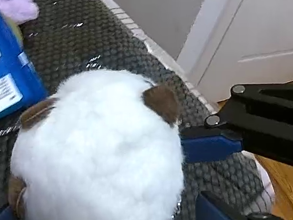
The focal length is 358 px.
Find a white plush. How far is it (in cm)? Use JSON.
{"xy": [98, 172], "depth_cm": 11.5}
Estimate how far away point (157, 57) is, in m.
0.371
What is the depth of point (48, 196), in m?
0.120
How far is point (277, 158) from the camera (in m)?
0.164
